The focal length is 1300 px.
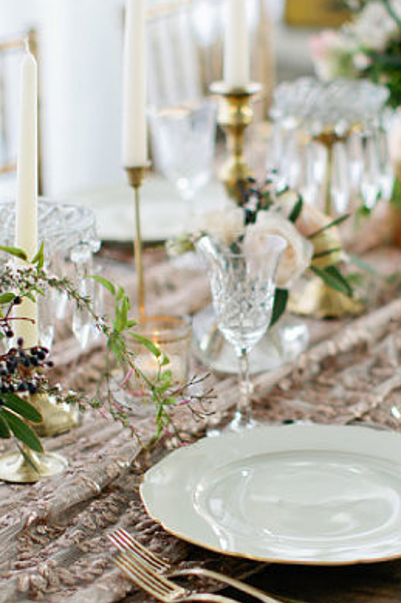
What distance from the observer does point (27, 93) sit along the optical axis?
112cm

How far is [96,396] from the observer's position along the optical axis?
4.41ft

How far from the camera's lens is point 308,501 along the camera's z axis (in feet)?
3.58

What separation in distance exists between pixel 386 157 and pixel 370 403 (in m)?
0.46

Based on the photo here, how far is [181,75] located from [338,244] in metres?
1.14

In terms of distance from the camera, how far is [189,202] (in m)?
1.85

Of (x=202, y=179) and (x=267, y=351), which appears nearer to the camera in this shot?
(x=267, y=351)

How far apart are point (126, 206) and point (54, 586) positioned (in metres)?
0.96

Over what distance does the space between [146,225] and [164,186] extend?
219mm

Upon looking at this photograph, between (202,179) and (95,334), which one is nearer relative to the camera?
(95,334)

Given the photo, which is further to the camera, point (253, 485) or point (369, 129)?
point (369, 129)

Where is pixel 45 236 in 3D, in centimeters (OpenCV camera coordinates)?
(-15, -6, 126)

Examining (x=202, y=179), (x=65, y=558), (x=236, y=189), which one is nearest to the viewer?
(x=65, y=558)

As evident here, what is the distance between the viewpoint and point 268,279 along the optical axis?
122cm

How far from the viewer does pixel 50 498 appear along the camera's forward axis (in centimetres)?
113

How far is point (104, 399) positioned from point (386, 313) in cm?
41

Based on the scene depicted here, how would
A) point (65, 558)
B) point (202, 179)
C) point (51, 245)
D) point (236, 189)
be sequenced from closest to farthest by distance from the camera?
point (65, 558)
point (51, 245)
point (236, 189)
point (202, 179)

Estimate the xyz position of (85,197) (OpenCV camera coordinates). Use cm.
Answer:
(-17, -15, 192)

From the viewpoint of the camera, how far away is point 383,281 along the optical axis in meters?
1.66

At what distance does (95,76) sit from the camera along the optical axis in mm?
3678

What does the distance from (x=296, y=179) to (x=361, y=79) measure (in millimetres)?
215

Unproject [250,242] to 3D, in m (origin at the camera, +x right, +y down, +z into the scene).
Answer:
(0.05, -0.05, 1.22)

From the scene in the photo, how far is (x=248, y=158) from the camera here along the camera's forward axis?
206 centimetres
